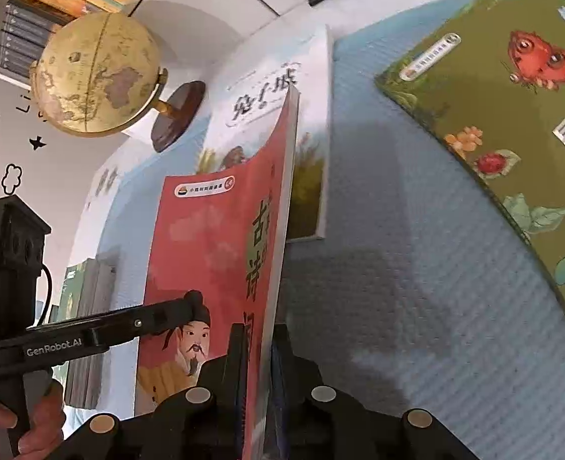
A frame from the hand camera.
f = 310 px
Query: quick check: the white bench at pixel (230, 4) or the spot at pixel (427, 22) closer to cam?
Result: the spot at pixel (427, 22)
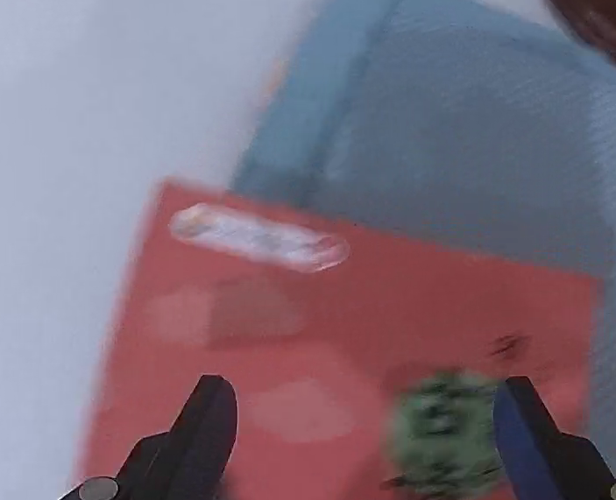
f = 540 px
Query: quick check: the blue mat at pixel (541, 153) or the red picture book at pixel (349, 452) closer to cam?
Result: the red picture book
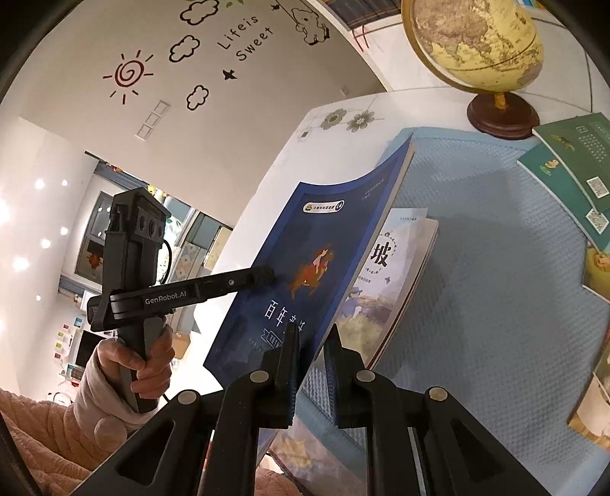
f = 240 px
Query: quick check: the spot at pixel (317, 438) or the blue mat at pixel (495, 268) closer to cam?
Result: the blue mat at pixel (495, 268)
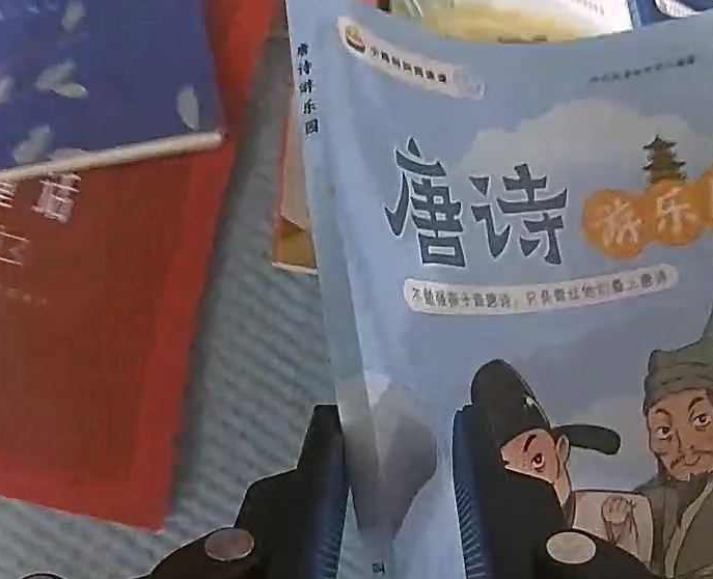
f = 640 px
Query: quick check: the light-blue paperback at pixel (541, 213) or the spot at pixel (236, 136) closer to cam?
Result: the light-blue paperback at pixel (541, 213)
